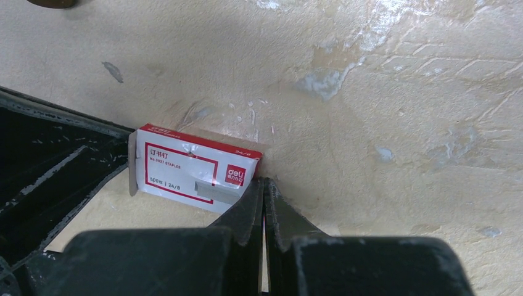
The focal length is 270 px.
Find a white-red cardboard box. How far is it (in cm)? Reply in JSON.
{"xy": [193, 169], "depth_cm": 14.5}
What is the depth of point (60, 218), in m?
0.112
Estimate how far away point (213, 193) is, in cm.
14.7
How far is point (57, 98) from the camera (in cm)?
15.9
